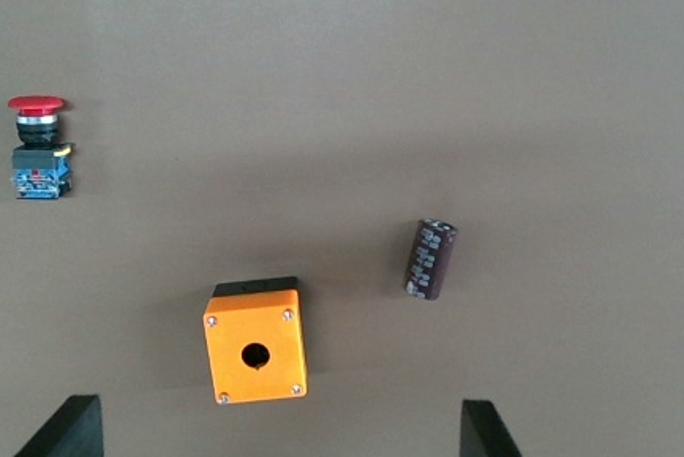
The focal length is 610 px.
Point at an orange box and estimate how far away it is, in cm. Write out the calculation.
Position in the image: (251, 317)
Edge pixels: (248, 280), (260, 398)
Span in pixels = √((260 − 248)² + (398 − 280)²) = 119 px
Actual span ≈ 9.6 cm
Depth = focal length × actual span ÷ span in pixels = 610 × 9.6 ÷ 119 = 49.2 cm
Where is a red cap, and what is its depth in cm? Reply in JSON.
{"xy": [30, 103], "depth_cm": 45.7}
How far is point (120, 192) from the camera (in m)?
0.50
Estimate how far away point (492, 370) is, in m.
0.55
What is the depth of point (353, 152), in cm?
50.1
